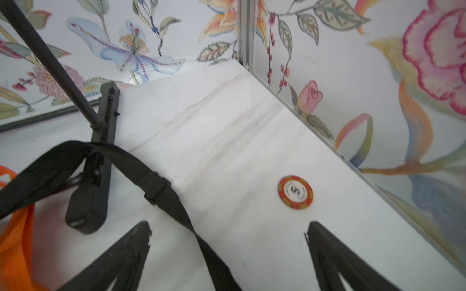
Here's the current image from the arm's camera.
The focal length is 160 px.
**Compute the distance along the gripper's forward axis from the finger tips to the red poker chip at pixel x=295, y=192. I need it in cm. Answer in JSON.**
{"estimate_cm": 8.7}

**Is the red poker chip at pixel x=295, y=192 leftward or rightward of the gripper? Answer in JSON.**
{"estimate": "right"}

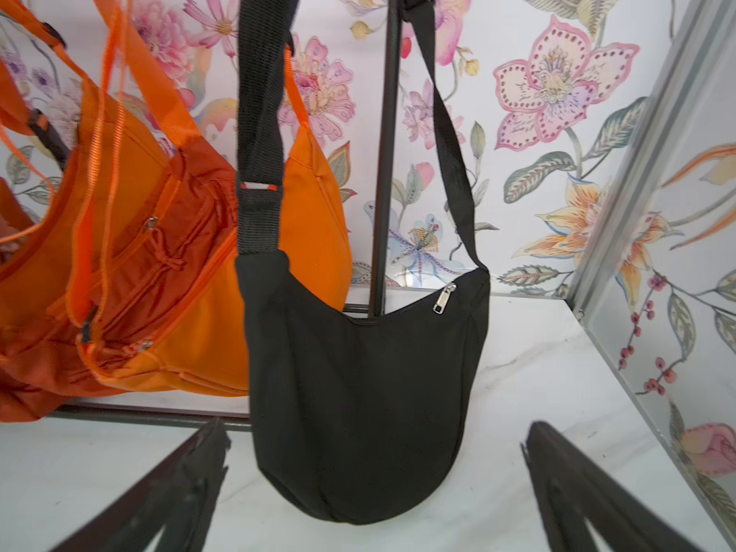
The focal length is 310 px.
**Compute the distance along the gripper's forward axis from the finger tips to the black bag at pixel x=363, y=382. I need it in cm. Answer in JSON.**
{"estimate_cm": 14.5}

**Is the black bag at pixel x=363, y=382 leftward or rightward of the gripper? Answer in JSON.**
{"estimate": "left"}

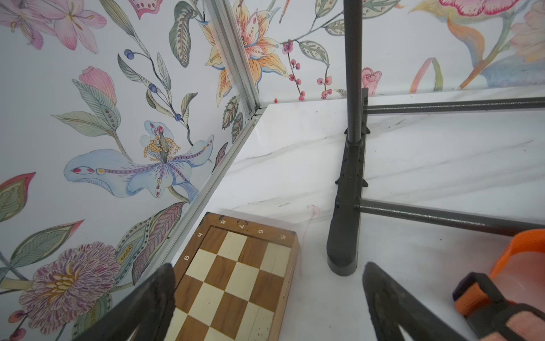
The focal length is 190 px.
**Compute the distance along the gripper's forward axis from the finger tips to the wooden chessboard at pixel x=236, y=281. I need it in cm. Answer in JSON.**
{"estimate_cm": 5.0}

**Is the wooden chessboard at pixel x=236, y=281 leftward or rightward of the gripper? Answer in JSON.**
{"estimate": "left"}

